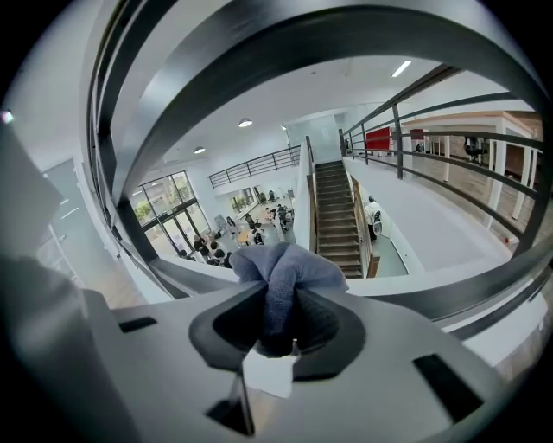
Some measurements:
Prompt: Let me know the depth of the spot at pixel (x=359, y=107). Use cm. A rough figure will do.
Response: Roughly 410 centimeters.

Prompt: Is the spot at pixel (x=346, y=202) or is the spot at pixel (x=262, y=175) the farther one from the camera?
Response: That's the spot at pixel (x=262, y=175).

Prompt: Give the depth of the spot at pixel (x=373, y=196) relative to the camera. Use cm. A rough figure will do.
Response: It's 199 centimeters away.

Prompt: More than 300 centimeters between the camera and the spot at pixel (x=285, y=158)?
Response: yes

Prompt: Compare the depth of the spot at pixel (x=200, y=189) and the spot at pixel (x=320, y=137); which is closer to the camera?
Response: The spot at pixel (x=320, y=137), by the look of it.

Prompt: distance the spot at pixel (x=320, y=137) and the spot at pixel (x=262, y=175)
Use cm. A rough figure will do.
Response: About 376 centimeters.

